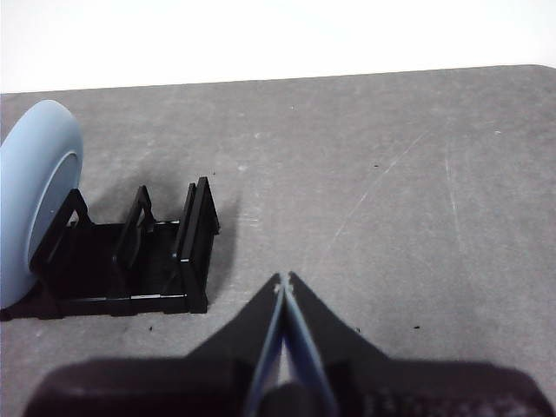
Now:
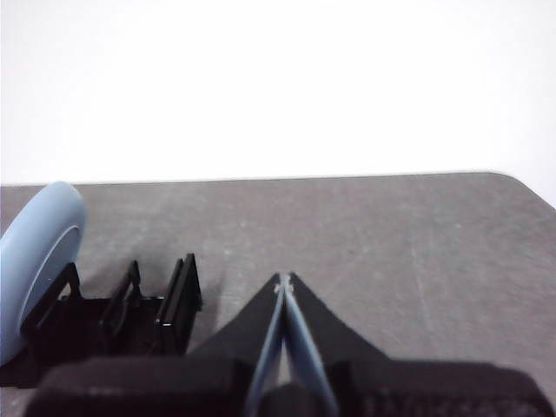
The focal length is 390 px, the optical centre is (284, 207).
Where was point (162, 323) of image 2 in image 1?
[180, 259]
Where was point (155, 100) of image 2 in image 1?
out of view
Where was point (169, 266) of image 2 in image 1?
[181, 184]
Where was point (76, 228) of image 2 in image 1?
[72, 153]
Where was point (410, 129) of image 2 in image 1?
[448, 14]
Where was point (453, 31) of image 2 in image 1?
out of view
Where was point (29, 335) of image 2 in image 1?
[40, 272]
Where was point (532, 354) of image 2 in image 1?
out of view
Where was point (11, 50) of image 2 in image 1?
out of view
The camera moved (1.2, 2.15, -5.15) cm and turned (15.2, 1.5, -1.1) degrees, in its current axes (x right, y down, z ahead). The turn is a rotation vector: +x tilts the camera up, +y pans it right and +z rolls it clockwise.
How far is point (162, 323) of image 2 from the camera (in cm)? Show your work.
Same point in image 1: (180, 259)
Lens distortion: small
Corrected for the turn = (180, 259) rotated by (-15.2, -1.5, 1.1) degrees = (159, 369)
Parallax in y = 369 - 323 = 46 px
Pixels from centre = 369 - 207 = 162 px
Depth = (focal length · move down - pixels from centre · move ahead) / parallax = (390 · 2.15 - 162 · (-5.15)) / 46 = (838.5 - (-834.3)) / 46 = 1672.8 / 46 = 36.4 cm
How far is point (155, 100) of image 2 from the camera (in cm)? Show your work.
Same point in image 1: out of view, so can't triangulate
Depth ≈ 77.4 cm
